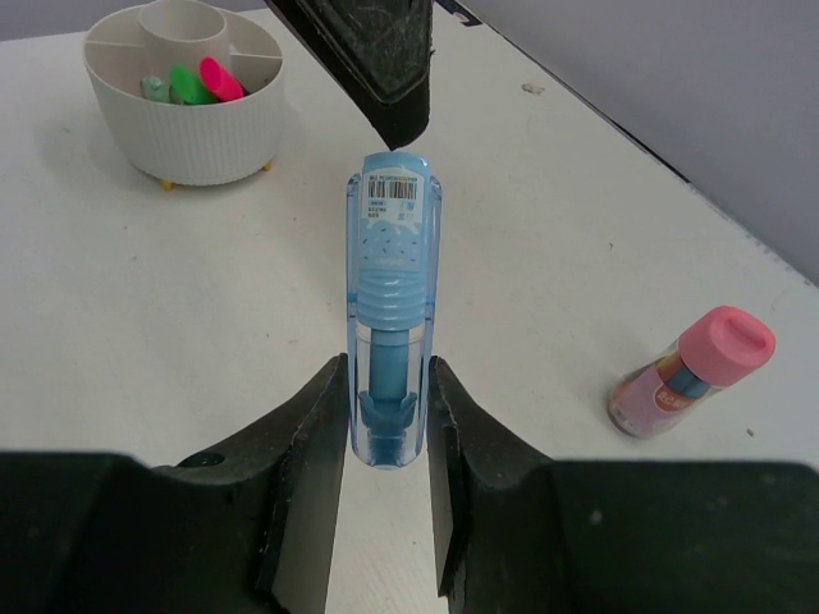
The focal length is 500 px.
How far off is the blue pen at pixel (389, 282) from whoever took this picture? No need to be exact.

0.13 m

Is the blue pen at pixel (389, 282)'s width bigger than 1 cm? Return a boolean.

True

